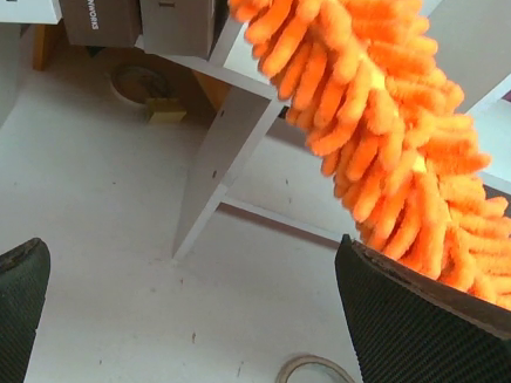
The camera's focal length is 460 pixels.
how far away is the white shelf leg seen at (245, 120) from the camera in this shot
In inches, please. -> 15.7 inches.
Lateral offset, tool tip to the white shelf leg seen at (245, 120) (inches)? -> Right by 1.7 inches.
